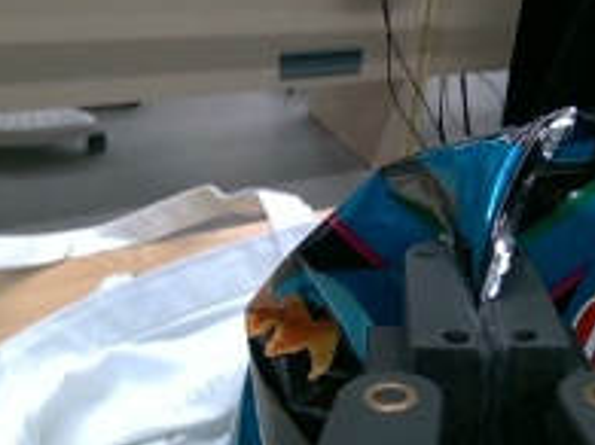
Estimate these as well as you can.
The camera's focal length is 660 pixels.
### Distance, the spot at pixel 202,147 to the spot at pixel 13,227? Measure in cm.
59

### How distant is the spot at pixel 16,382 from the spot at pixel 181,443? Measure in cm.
8

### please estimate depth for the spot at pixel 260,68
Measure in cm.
151

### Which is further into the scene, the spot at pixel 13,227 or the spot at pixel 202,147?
spot at pixel 202,147

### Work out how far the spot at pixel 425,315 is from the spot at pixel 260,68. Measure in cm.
147

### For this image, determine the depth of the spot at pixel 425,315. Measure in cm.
9

